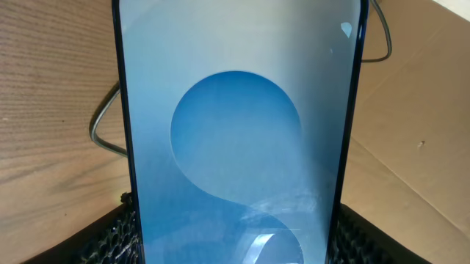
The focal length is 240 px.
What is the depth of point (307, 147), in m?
0.080
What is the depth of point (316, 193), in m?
0.083
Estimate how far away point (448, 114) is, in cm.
65.3
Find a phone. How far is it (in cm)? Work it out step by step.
Position in the image: (239, 67)
Edges: (125, 132), (349, 132)
Apparent size = 349 - 125 = 224 px
Physical size ≈ 7.4 cm
Depth = focal length · physical size / apparent size = 240 · 7.4 / 224 = 7.9 cm
